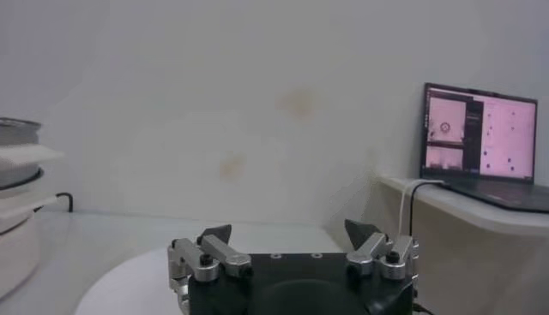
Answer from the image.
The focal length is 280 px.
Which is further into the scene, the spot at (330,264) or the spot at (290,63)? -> spot at (290,63)
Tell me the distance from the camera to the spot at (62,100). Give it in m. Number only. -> 0.63
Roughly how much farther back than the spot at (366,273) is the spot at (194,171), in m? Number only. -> 0.54
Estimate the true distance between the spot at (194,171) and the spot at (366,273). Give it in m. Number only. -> 0.59
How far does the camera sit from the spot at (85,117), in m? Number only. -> 0.65
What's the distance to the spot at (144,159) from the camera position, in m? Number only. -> 0.66
